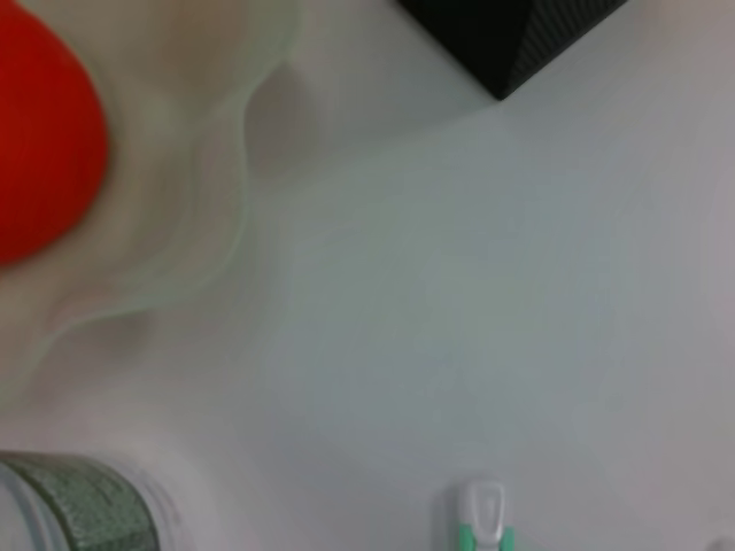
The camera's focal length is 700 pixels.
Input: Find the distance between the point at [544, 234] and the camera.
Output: 23 centimetres
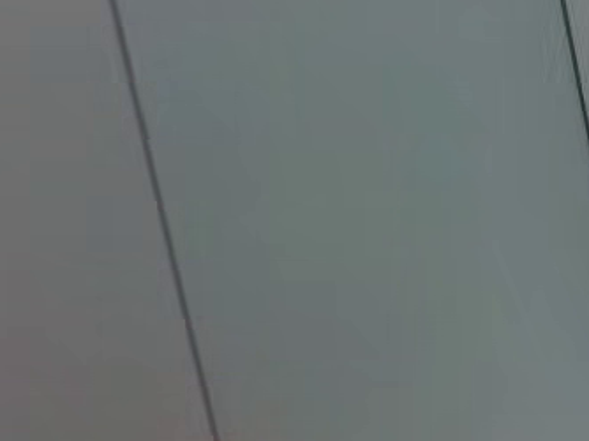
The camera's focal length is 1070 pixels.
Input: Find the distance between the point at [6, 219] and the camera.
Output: 37 centimetres
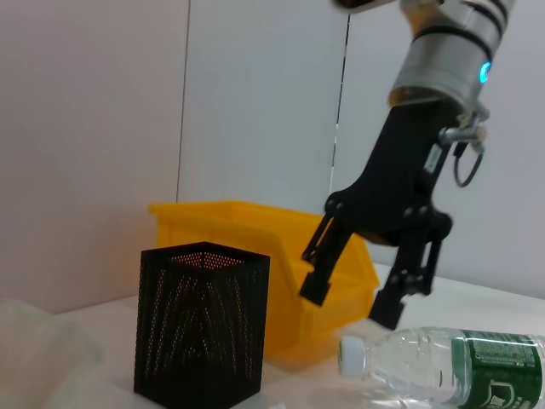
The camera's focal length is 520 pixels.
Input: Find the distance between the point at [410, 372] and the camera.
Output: 41 centimetres
